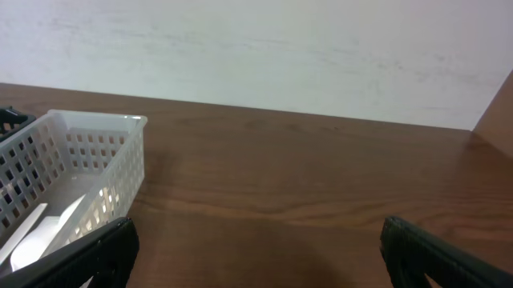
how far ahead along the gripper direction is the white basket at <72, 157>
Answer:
Approx. 232 millimetres.
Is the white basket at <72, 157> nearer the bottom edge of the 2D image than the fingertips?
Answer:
No.
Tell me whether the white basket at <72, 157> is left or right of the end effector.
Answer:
That's left.
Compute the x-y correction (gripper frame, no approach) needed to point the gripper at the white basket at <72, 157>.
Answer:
Move the gripper 245 millimetres left and 90 millimetres down.
